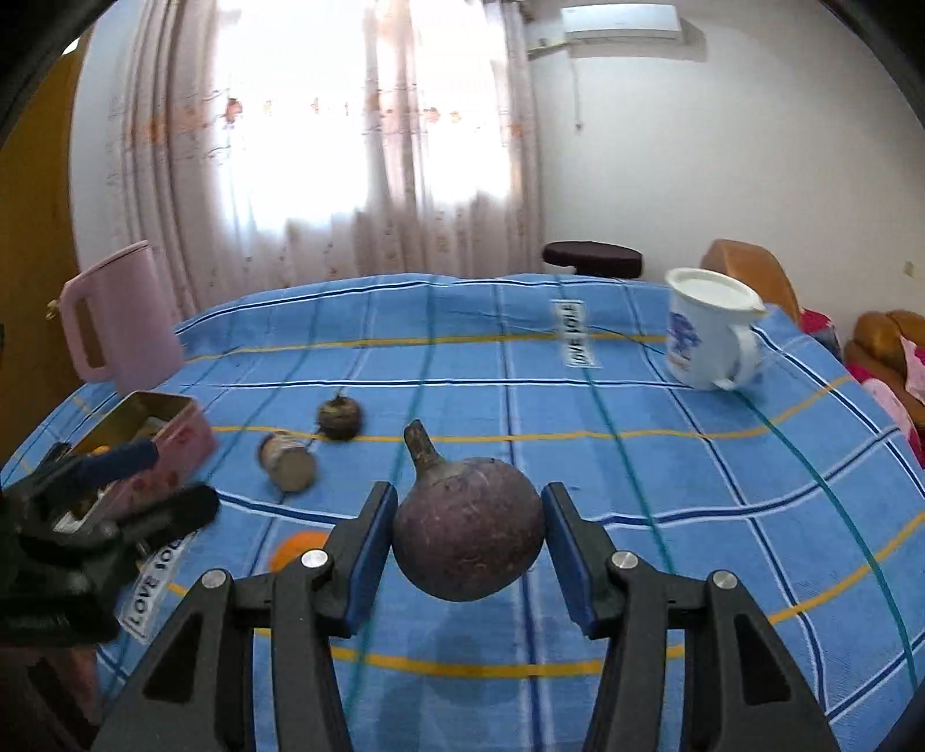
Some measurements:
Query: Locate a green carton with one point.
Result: not found
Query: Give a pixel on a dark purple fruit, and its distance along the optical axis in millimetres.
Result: <470, 530>, 93 millimeters
